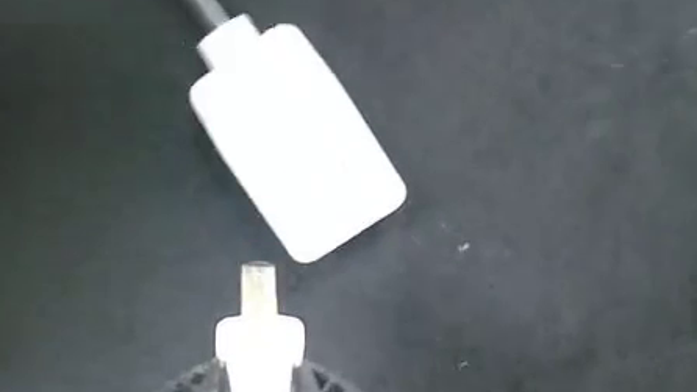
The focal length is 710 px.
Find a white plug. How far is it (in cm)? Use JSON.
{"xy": [285, 125], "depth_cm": 17.1}
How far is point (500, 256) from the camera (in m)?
0.191
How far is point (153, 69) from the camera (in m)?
0.174
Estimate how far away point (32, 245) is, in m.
0.187
